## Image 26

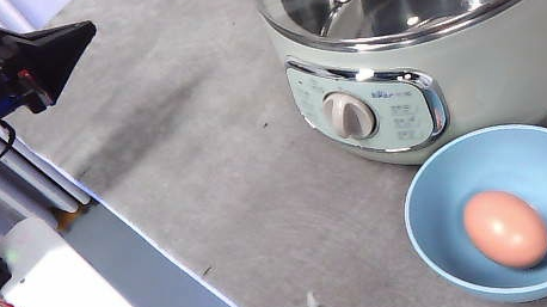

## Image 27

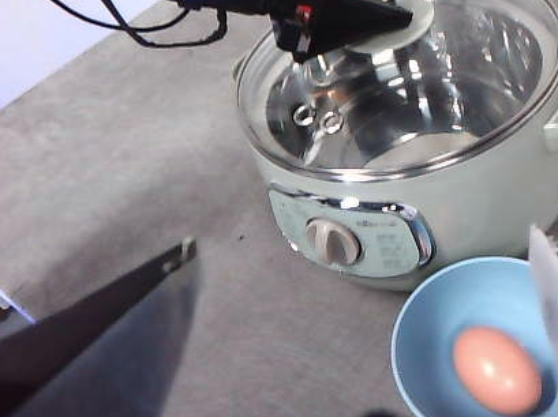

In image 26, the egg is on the right.
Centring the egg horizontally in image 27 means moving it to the left.
